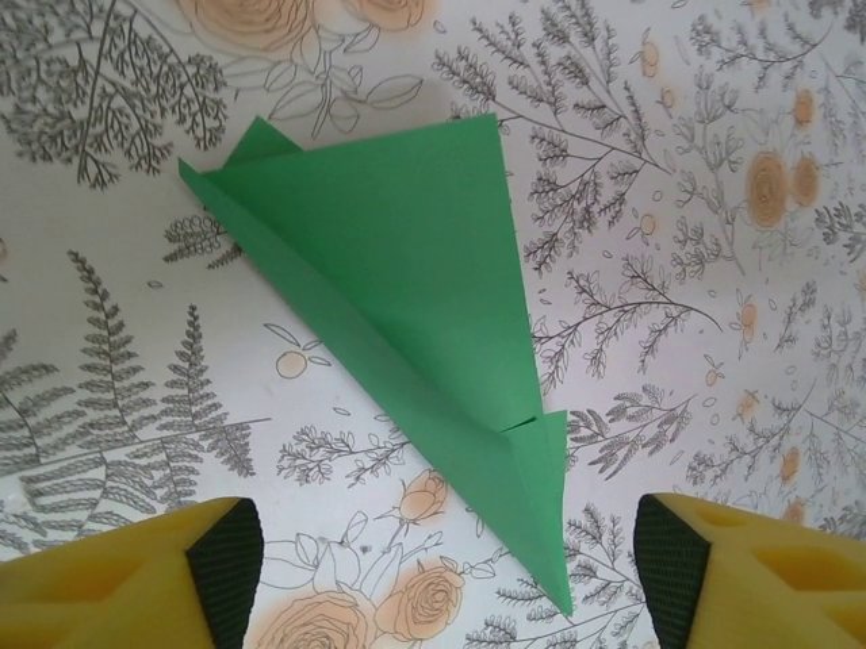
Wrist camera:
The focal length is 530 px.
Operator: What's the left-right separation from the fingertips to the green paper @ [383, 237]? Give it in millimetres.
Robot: 18 millimetres to the left.
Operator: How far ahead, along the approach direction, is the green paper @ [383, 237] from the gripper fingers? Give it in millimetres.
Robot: Approx. 81 millimetres.
